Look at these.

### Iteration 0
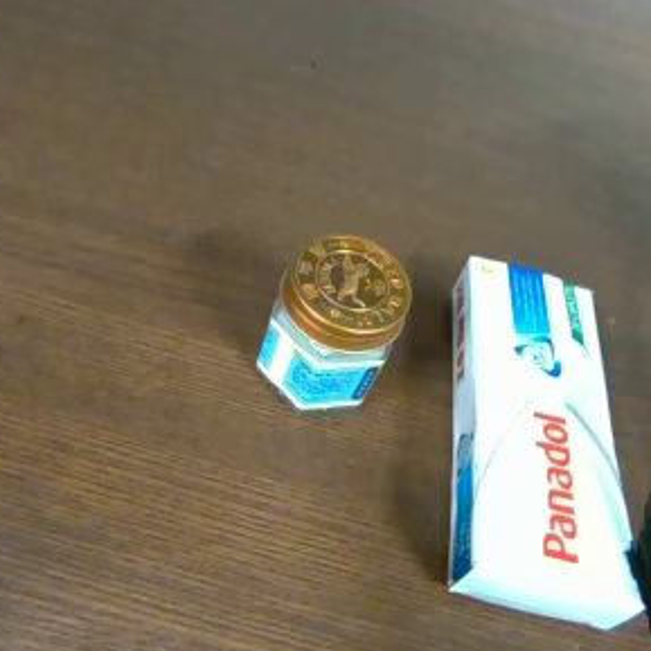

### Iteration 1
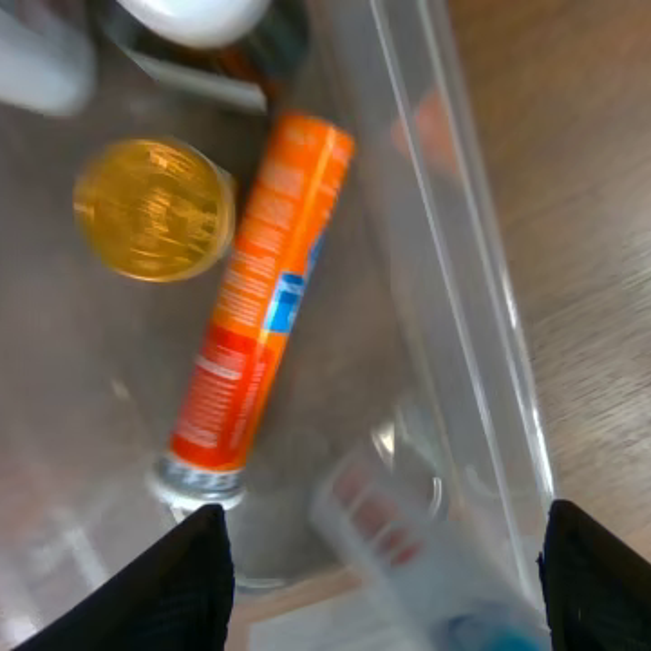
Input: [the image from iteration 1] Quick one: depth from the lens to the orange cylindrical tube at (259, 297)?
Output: Approximately 19.5 centimetres
